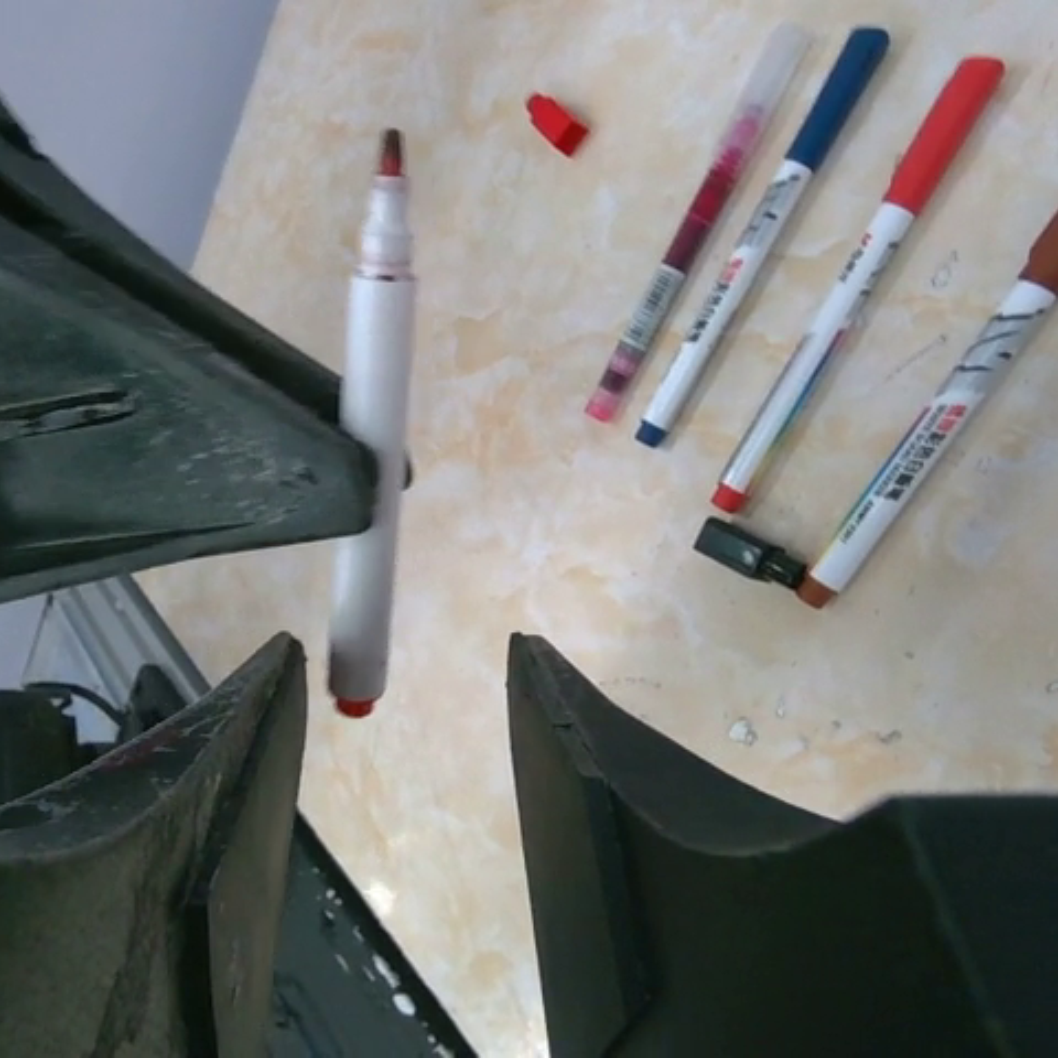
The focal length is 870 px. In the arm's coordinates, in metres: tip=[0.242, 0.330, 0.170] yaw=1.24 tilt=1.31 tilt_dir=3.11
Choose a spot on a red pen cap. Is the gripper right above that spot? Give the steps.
Red pen cap: pixel (948, 122)
Spot straight below the gripper: (811, 713)
Gap right in the picture ~ 0.067 m
Gap up in the picture ~ 0.155 m
Picture right, in the arm's axes = (cos(yaw), sin(yaw)) = (cos(1.24), sin(1.24)) = (0.325, 0.946)
Picture up, in the arm's axes = (-sin(yaw), cos(yaw)) = (-0.946, 0.325)
Move = gap right * picture right + gap up * picture up = 0.067 * (0.325, 0.946) + 0.155 * (-0.946, 0.325) = (-0.125, 0.114) m
New position = tip + move = (0.242, 0.330) + (-0.125, 0.114) = (0.117, 0.444) m
Distance to move = sqrt((-0.125)**2 + 0.114**2) = 0.169 m
Lined up (within 0.02 m)? 0.169 >= 0.02, so no
